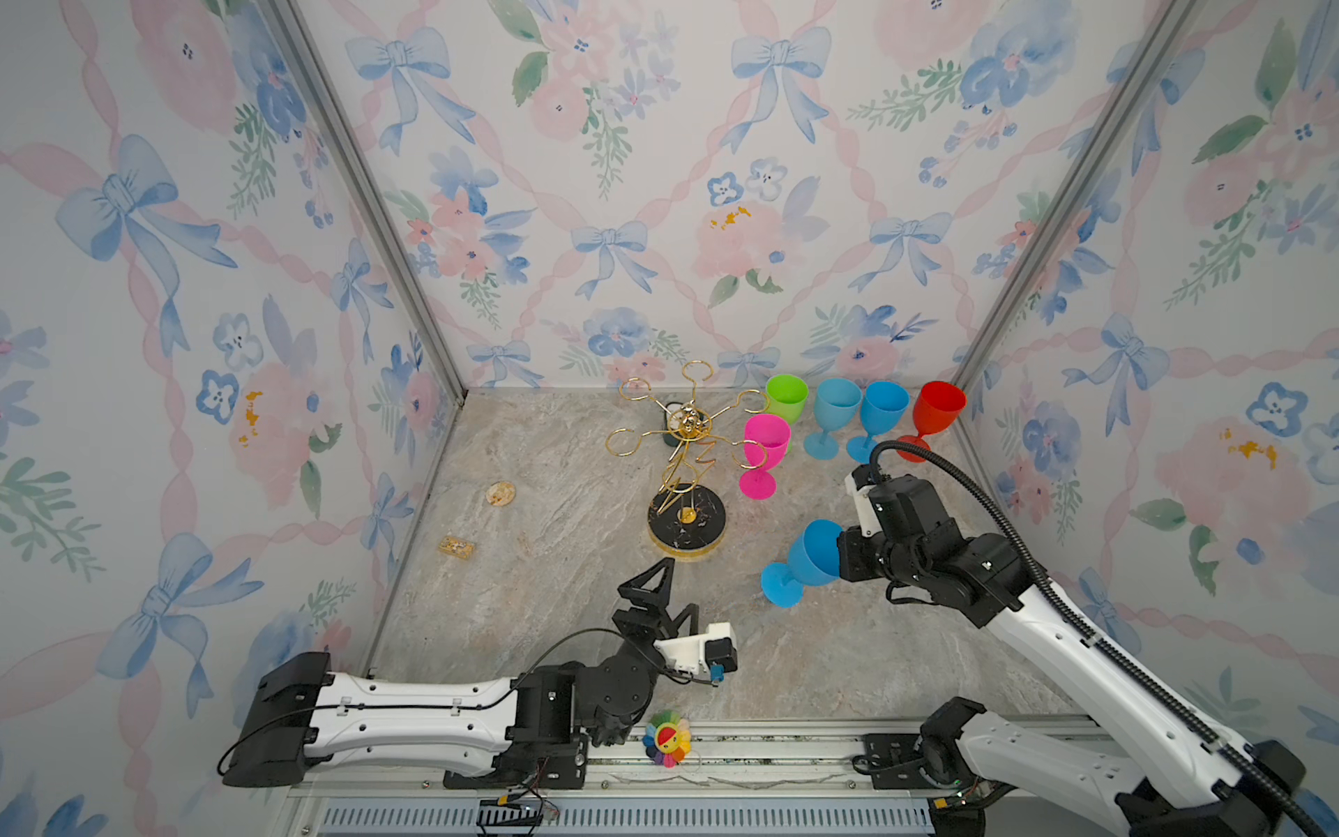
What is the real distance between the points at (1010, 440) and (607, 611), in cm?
88.4
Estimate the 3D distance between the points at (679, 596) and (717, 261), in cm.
63.8
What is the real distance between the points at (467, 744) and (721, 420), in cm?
81.5
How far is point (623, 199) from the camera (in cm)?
92.6
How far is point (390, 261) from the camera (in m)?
0.963
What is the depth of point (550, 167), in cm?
88.6
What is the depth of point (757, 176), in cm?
90.0
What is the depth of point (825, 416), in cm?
102.2
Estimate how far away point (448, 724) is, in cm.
50.4
